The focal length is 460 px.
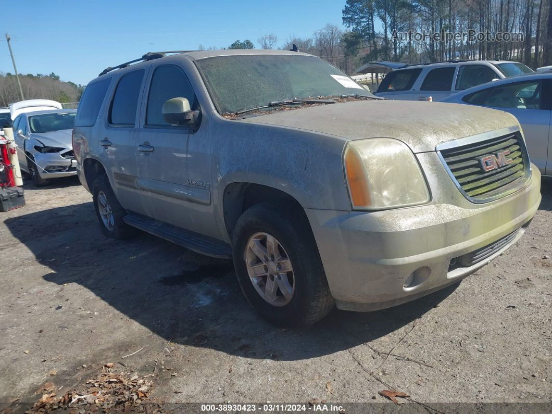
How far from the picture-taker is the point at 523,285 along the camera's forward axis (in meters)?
3.59

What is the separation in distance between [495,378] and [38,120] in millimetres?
11524

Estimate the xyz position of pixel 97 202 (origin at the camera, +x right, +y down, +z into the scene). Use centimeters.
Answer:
(-233, -6, 599)

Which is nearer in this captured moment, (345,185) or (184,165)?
(345,185)

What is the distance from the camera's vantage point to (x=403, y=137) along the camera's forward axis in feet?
8.99

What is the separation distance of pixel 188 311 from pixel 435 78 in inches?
350

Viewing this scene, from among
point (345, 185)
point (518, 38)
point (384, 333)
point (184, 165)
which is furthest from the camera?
point (518, 38)

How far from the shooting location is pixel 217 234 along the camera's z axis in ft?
12.5

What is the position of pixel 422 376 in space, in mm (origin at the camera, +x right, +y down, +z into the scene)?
(831, 959, 2604)

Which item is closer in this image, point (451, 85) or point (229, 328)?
point (229, 328)

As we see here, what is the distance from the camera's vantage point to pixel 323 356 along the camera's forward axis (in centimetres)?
288

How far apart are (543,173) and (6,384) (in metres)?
6.08

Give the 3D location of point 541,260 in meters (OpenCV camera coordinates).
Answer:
(2.32, 0.47, 4.01)

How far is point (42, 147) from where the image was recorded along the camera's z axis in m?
10.1

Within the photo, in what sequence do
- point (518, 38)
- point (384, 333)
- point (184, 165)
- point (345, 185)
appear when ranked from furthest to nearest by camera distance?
point (518, 38) → point (184, 165) → point (384, 333) → point (345, 185)

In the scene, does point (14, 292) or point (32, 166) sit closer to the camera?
point (14, 292)

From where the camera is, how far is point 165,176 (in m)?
4.10

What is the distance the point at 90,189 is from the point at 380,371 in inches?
188

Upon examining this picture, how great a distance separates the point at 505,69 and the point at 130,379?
9.95 metres

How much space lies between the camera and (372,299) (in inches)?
106

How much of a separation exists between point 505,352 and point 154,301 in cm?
268

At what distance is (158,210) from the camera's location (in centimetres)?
452

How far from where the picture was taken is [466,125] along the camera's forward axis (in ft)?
9.89
